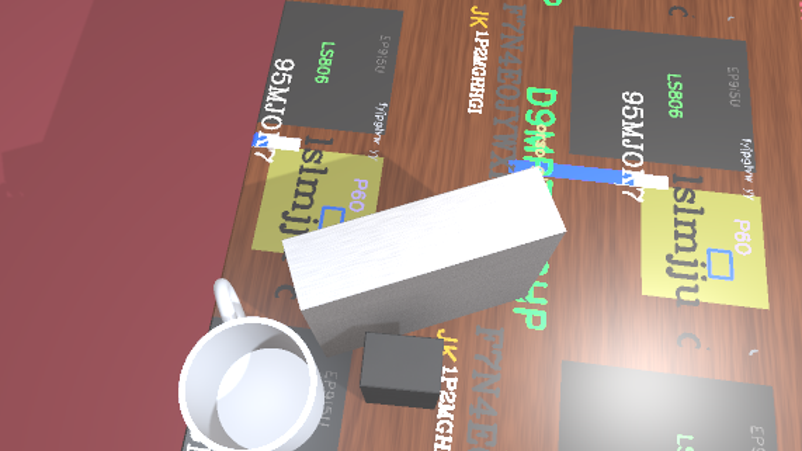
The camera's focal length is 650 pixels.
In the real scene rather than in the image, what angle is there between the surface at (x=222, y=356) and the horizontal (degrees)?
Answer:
87°
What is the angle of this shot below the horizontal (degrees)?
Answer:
67°
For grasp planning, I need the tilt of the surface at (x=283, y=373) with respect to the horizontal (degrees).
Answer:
0°
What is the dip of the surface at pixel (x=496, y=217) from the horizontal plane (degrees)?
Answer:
0°
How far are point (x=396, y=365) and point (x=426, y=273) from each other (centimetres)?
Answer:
7cm
